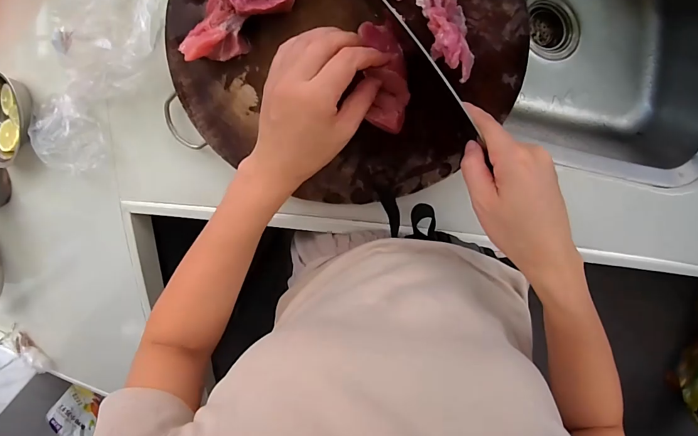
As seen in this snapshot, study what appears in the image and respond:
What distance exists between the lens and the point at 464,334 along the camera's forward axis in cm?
23.7

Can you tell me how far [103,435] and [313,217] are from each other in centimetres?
31.8

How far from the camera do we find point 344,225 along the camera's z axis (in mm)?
430

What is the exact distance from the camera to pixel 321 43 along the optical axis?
0.828 feet

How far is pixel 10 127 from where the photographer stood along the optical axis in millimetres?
402

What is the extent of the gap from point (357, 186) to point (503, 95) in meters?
0.163

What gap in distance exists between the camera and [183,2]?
305mm

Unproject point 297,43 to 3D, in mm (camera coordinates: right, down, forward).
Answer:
(-35, -130, 265)

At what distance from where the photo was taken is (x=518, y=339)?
0.324 metres

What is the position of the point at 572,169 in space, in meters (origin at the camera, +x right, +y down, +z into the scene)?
(0.249, -0.056, 0.374)

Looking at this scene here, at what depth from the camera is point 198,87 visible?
0.341 m

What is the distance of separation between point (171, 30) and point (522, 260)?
368 mm

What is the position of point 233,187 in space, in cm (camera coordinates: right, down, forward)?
(-9.6, -2.7, 31.2)

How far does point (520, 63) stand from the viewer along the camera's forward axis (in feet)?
0.992

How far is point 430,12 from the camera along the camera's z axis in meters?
0.286

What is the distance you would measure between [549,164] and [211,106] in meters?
0.300
